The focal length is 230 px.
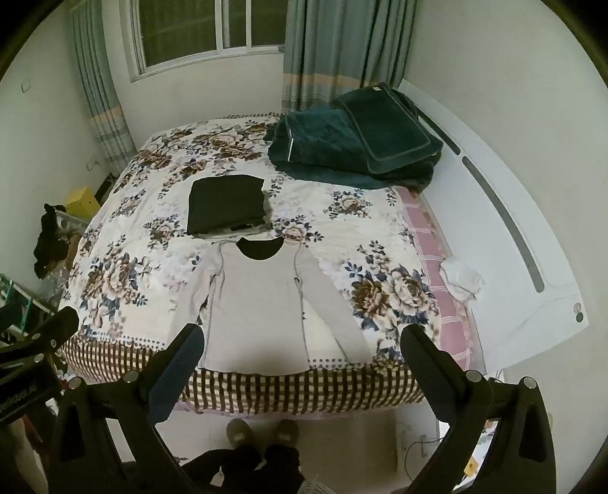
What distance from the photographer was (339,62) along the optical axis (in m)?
1.18

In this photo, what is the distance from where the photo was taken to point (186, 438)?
759 millimetres

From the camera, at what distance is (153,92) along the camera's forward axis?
50.55 inches

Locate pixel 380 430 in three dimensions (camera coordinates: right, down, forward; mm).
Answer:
(392, 842, 880)

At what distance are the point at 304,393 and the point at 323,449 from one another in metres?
0.79

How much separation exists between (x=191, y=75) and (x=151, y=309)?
69.32 inches

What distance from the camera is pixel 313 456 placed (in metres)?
0.81

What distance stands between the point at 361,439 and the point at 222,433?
0.65m

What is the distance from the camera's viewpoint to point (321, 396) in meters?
0.39

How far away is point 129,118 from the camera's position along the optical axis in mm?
1425

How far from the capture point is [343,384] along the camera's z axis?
402mm

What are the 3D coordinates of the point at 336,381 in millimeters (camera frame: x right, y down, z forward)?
(69, 235, 405)

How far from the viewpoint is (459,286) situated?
0.57 meters

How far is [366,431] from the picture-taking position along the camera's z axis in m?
0.88

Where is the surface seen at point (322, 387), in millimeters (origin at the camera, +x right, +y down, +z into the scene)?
(40, 244, 399)
